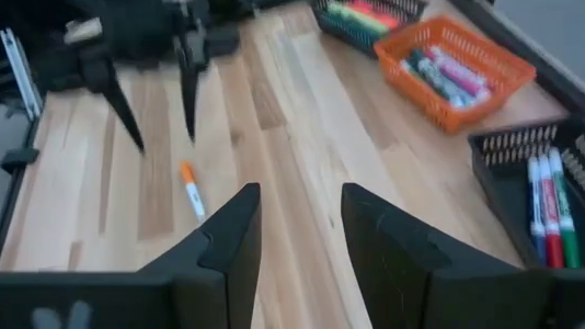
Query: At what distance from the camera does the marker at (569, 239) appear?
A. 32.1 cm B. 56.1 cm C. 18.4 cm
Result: A.
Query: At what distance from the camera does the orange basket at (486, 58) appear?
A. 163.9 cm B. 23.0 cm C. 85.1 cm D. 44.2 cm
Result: D.
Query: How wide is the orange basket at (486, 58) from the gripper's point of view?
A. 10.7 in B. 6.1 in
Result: B.
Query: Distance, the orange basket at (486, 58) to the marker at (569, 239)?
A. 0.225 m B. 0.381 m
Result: A.
